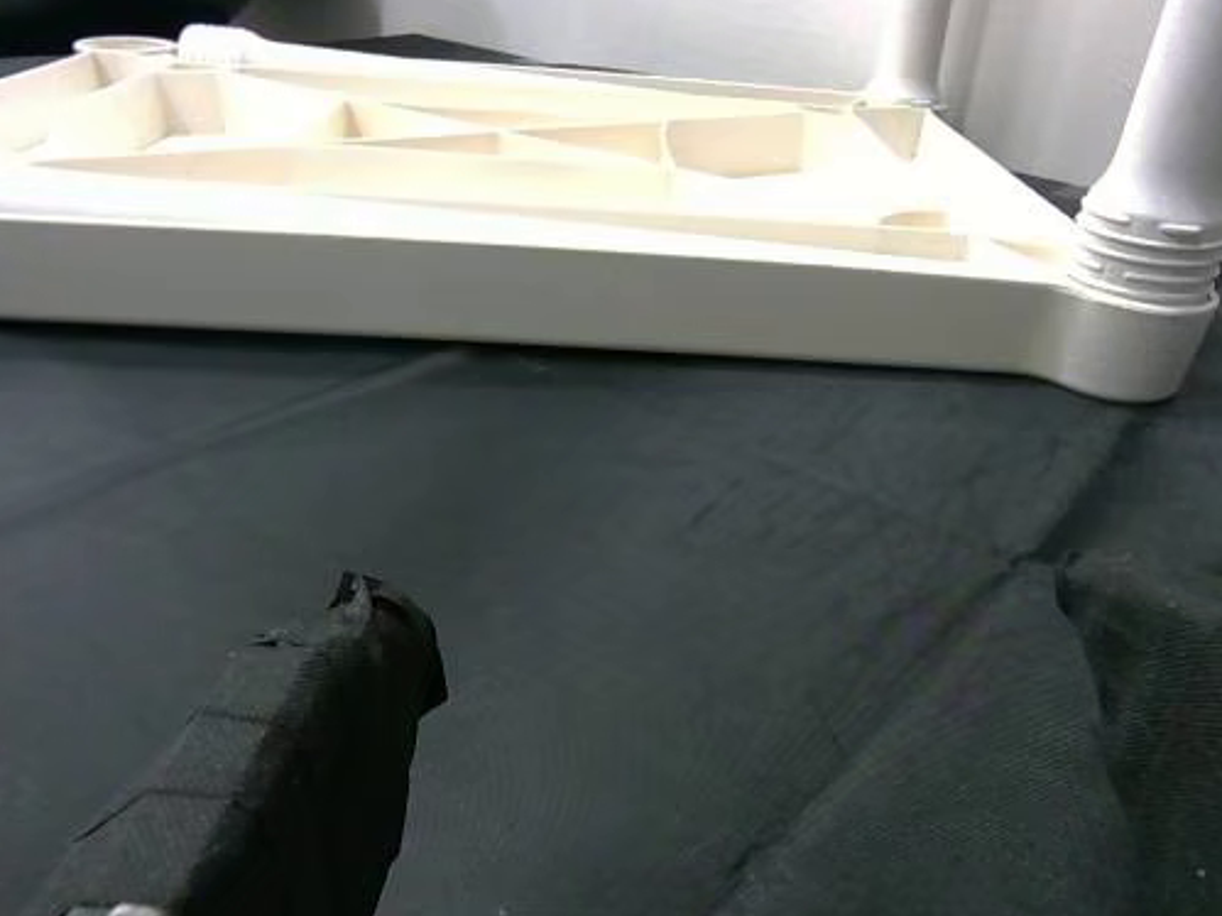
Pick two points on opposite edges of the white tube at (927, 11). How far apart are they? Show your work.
Actual size ≈ 3.7 cm
Edges: (889, 5), (950, 16)
Size in pixels = √((950 - 889)² + (16 - 5)²) = 62 px
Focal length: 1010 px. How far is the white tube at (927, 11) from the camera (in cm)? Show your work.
Depth = focal length × actual size / size in pixels = 1010 × 3.7 / 62 = 60.3 cm
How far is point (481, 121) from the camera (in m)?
0.524
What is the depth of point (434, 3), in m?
0.864
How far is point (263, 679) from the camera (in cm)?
7.7
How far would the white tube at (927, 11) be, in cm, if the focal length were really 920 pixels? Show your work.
Depth = focal length × actual size / size in pixels = 920 × 3.7 / 62 = 54.9 cm
